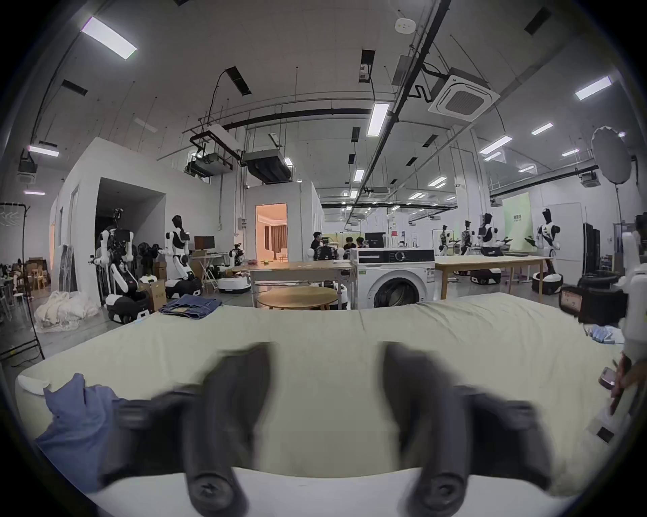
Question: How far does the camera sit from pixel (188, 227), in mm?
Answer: 4391 mm or so.

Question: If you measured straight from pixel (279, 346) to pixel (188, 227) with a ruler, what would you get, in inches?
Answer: Best guess: 211.8 in.

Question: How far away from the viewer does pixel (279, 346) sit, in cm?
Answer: 53.8 cm or so.

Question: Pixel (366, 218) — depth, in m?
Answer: I'd estimate 7.791 m.

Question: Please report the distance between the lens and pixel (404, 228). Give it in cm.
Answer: The camera is 749.2 cm from pixel (404, 228).

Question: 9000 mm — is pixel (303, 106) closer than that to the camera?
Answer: Yes.

